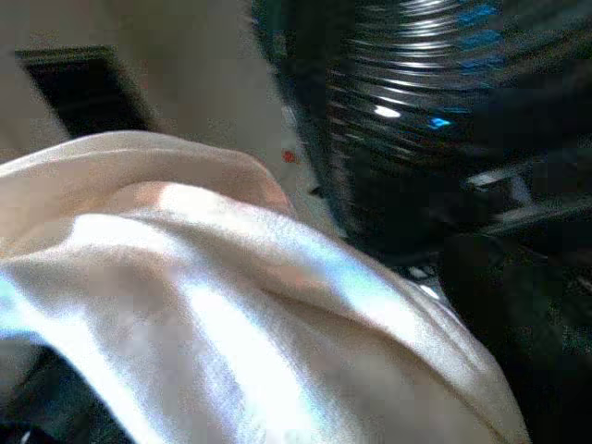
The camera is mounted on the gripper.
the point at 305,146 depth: 441 millimetres.
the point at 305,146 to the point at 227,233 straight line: 385 millimetres.
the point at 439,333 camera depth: 61 millimetres.
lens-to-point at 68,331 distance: 51 millimetres.
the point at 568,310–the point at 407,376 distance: 29 millimetres.
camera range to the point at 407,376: 60 millimetres.
